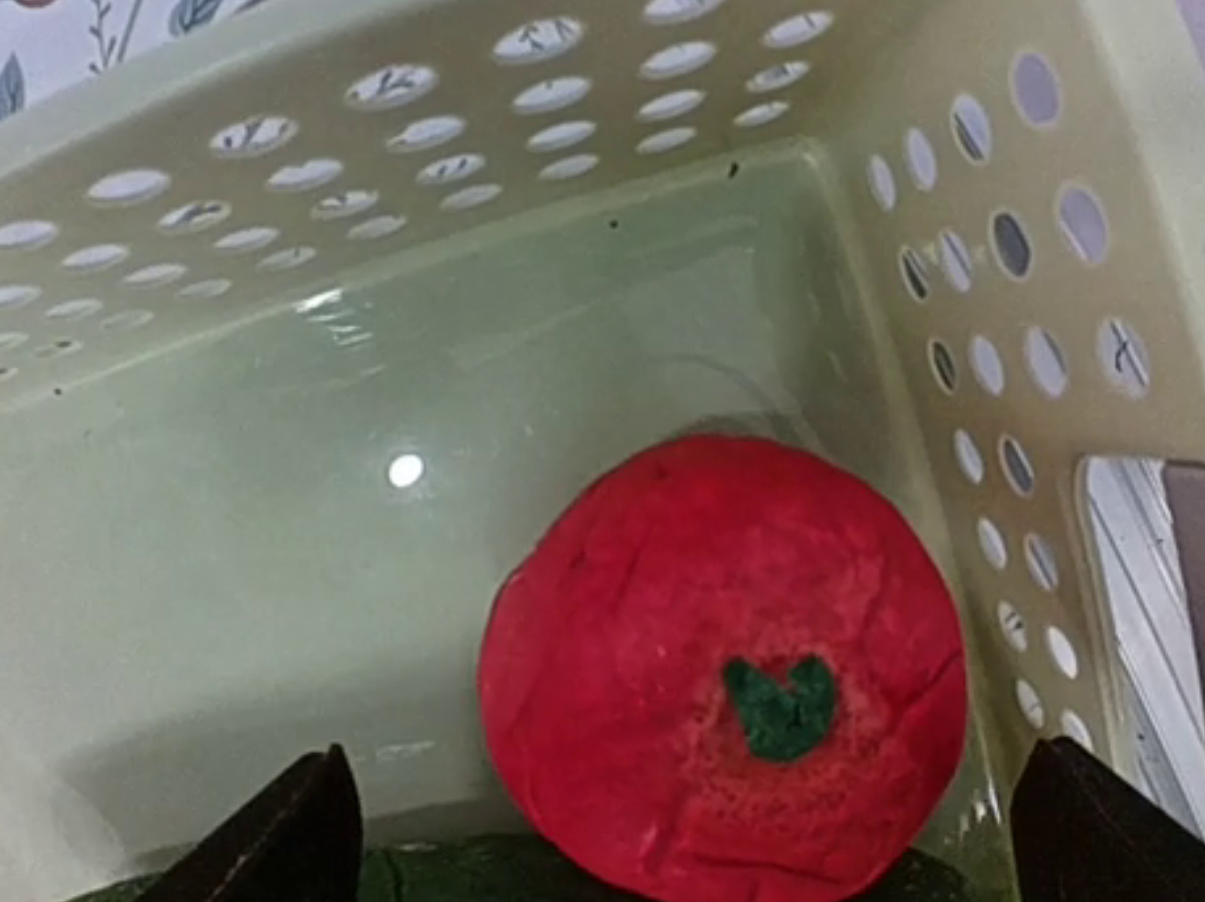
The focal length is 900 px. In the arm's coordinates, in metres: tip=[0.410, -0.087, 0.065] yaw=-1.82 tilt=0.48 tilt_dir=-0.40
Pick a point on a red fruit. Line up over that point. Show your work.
Red fruit: at (719, 669)
Spot straight below the gripper: (686, 801)
Gap right in the image ≈ 0.002 m
Gap up in the image ≈ 0.019 m
Image right, in the arm's axes = (cos(yaw), sin(yaw)) = (cos(-1.82), sin(-1.82)) = (-0.247, -0.969)
Image up, in the arm's axes = (-sin(yaw), cos(yaw)) = (0.969, -0.247)
Move = gap right * image right + gap up * image up = 0.002 * (-0.247, -0.969) + 0.019 * (0.969, -0.247) = (0.018, -0.007) m
Target = tip + move = (0.410, -0.087) + (0.018, -0.007) = (0.428, -0.094) m
Length of the move = sqrt(0.018^2 + (-0.007)^2) = 0.019 m
Lined up before the move (within 0.02 m)? 0.019 < 0.02, so yes
